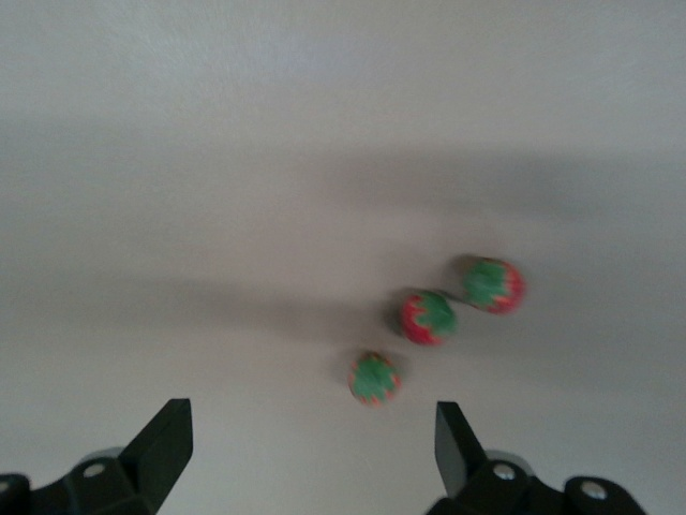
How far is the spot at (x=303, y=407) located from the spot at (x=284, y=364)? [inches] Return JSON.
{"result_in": 1.4}
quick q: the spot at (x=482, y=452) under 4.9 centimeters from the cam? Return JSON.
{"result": false}
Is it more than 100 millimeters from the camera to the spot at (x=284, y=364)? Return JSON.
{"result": true}
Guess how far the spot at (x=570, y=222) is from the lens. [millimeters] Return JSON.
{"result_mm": 233}
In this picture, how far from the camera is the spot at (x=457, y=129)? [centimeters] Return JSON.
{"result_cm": 21.9}
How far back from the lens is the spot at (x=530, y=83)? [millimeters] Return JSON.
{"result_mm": 209}
